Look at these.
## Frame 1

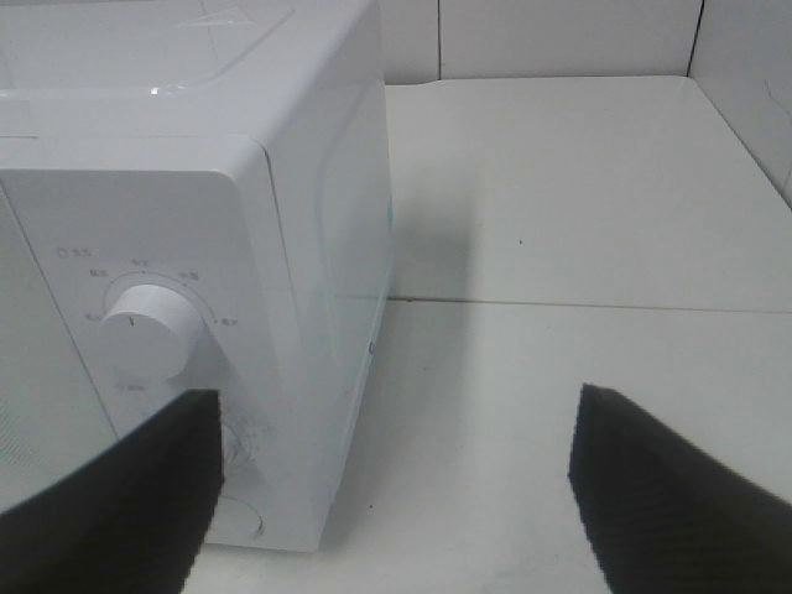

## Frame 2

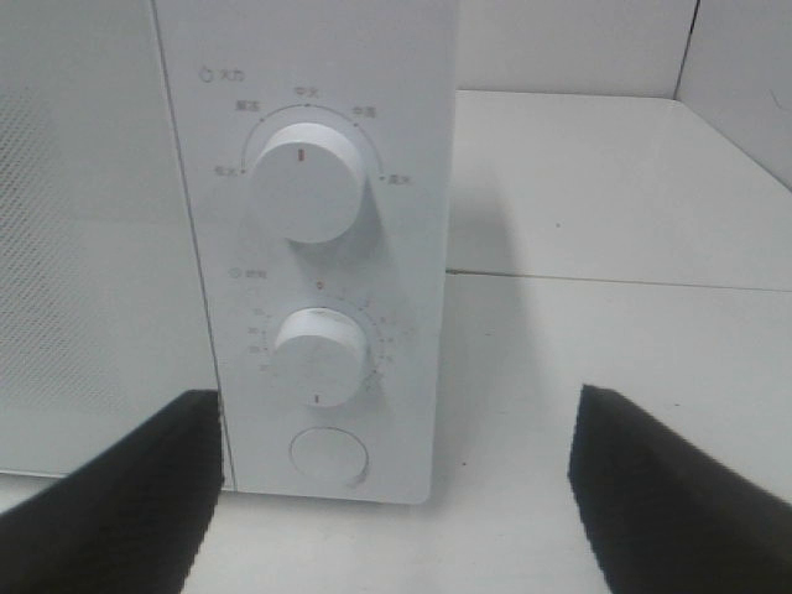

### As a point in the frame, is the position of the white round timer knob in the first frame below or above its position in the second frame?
below

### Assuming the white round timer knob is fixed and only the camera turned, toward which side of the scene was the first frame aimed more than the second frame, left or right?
right

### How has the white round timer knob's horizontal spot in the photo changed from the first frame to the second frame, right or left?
right

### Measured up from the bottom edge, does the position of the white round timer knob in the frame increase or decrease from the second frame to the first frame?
decrease

